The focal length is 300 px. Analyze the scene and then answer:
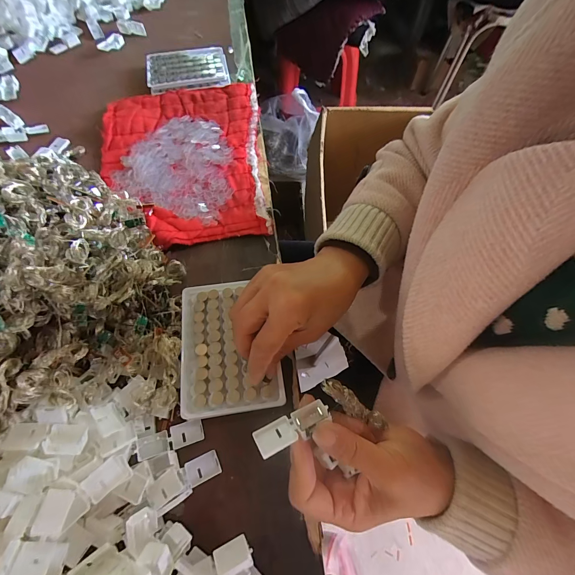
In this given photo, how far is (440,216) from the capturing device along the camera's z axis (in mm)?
218

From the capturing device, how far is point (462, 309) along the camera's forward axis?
191 millimetres

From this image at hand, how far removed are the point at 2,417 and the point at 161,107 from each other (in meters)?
0.45

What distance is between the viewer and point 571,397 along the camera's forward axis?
15.7 centimetres

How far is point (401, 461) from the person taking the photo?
0.20m

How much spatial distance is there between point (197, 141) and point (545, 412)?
476mm

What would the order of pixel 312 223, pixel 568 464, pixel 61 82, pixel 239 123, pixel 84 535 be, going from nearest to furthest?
pixel 568 464
pixel 84 535
pixel 239 123
pixel 61 82
pixel 312 223

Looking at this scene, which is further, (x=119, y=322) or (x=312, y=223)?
(x=312, y=223)

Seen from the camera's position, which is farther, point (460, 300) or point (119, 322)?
point (119, 322)

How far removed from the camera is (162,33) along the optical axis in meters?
0.63

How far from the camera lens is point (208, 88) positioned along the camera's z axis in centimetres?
49.2

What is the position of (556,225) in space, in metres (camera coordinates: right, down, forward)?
(0.134, -0.031, 0.149)

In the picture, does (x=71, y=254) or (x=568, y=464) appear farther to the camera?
(x=71, y=254)

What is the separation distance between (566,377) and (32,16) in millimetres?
920

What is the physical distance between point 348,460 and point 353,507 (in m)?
0.03

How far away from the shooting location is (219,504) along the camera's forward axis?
251mm

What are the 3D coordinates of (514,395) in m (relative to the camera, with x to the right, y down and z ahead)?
(0.139, 0.067, 0.184)

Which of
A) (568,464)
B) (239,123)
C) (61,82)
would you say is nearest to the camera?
(568,464)

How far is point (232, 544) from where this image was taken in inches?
8.93

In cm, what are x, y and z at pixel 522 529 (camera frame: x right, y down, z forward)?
(16.6, 17.1, 21.1)

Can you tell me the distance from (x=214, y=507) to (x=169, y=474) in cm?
4.6

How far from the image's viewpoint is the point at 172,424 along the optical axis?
0.888 ft

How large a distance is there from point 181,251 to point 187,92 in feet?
0.99
